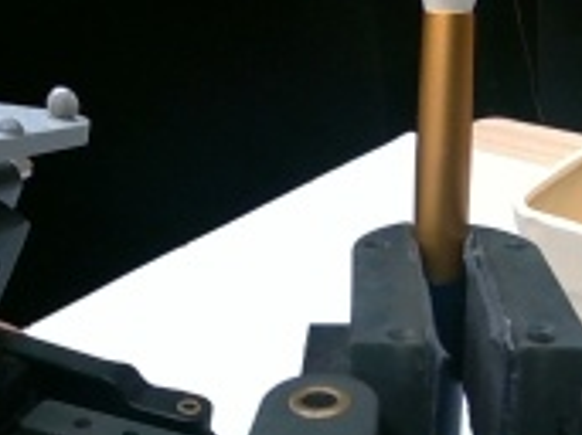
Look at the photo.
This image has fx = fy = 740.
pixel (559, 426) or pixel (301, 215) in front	pixel (559, 426)
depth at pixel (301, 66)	150.5 cm
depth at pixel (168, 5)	128.9 cm
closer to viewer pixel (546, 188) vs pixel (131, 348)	pixel (546, 188)
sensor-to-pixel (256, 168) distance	147.0 cm
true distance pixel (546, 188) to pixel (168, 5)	107.7 cm
